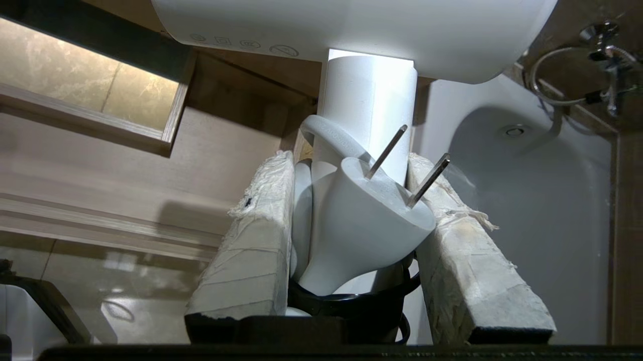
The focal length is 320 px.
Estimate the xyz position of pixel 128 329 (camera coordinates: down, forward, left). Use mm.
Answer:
(410, 892, 543)

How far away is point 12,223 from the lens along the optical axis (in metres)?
0.471

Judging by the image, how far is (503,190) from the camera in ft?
3.854

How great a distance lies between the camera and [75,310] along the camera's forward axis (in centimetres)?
83.7

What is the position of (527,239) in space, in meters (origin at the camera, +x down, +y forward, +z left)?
(0.196, 1.097, -0.696)

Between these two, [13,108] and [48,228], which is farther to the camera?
[13,108]

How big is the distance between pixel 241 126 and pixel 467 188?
890 millimetres

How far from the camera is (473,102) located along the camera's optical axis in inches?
28.85

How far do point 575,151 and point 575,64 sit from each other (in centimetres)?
27.2

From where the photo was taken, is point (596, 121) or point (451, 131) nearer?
point (451, 131)

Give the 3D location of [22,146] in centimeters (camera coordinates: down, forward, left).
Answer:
(-7.0, 61.7, 58.0)

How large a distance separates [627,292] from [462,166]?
636mm

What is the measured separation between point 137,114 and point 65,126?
0.300 m

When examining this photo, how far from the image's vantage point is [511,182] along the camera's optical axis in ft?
3.721

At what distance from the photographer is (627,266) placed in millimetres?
1036

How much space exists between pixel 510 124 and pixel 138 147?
944mm

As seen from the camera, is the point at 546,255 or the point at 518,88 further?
the point at 546,255

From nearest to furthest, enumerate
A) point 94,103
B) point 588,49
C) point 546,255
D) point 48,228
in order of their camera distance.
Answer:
point 48,228 < point 588,49 < point 94,103 < point 546,255

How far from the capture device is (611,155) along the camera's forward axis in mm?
1054

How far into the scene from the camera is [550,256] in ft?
3.415

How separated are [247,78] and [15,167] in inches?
18.94

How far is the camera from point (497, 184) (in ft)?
3.878

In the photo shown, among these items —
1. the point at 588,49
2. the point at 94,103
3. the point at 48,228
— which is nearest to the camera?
the point at 48,228
